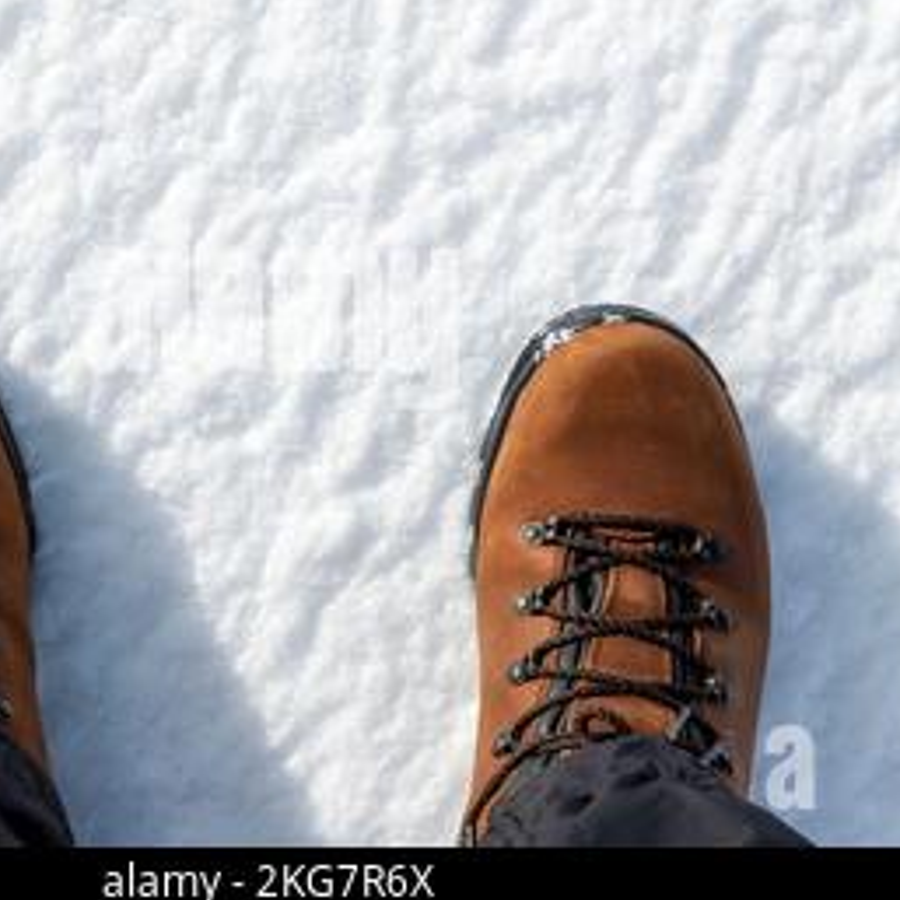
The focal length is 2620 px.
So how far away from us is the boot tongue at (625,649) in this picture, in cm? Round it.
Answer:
Somewhere near 97 cm.
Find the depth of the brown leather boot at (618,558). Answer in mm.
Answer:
979 mm from the camera.
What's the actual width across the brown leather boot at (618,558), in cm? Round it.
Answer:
Around 11 cm, I'd say.
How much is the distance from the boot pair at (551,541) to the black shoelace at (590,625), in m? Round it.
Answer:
About 0.03 m.
